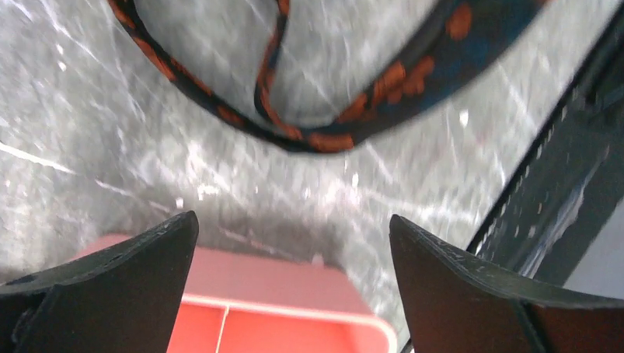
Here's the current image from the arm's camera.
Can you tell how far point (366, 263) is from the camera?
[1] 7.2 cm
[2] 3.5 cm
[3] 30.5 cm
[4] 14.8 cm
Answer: [3] 30.5 cm
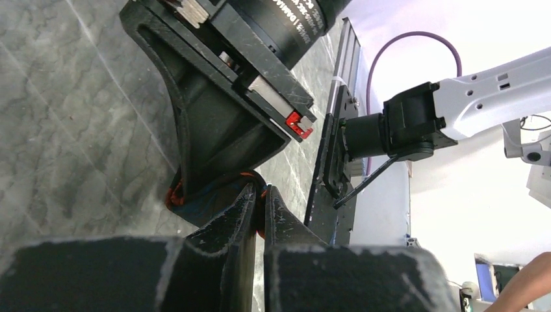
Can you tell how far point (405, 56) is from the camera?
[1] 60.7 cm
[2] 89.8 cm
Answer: [1] 60.7 cm
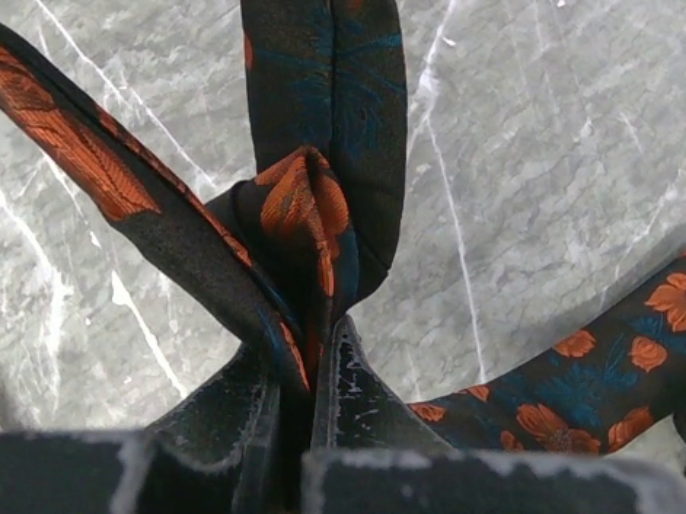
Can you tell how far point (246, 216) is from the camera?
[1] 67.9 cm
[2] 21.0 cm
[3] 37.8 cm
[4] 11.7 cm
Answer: [4] 11.7 cm
